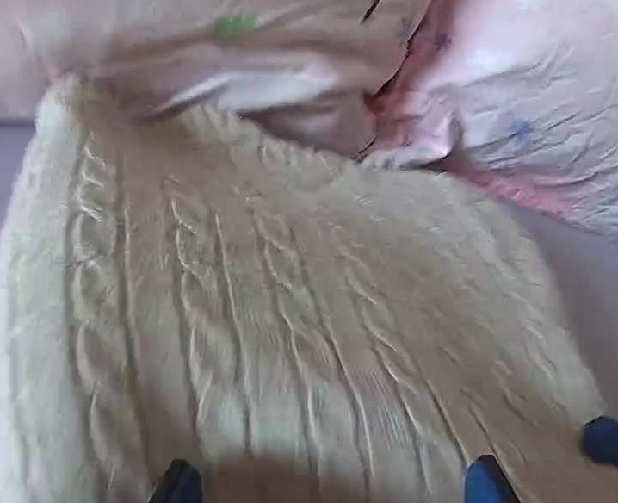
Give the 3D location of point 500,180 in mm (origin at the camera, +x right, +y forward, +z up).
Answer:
(167, 446, 67)

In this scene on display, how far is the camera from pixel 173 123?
270 millimetres

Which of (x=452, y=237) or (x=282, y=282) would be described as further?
(x=452, y=237)

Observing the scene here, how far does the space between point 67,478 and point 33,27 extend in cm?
21.4

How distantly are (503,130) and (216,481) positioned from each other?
0.35 meters

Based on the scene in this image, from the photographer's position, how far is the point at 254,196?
214 mm

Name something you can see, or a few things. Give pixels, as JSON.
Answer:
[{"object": "cream cable-knit garment", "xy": [286, 360]}]

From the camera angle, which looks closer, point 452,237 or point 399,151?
point 452,237

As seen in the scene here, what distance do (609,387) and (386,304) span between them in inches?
10.16

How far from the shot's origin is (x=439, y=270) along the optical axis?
219 mm

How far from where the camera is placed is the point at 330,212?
227mm

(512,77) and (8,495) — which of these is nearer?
(8,495)

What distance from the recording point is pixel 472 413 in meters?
0.16

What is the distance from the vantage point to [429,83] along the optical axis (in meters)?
0.37

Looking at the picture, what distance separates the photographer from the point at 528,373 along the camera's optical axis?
0.633ft

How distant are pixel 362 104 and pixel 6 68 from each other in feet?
0.74

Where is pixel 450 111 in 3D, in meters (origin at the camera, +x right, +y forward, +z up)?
(0.104, 0.382, 0.108)

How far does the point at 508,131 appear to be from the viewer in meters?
0.39
